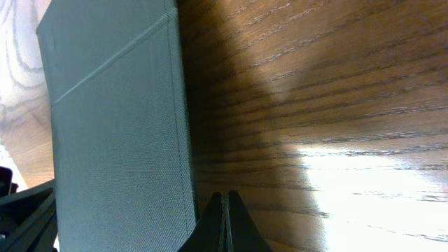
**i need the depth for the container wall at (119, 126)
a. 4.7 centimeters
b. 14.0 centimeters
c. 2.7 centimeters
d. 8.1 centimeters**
b.

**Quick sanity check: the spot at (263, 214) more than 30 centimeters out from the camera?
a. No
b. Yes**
a.

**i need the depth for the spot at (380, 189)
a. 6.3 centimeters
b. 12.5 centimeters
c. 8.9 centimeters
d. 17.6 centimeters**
c.

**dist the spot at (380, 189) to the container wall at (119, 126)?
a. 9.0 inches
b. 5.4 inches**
b.

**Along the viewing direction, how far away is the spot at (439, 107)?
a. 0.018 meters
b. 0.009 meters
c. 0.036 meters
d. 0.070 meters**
d.

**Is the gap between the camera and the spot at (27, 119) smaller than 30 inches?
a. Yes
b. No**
a.

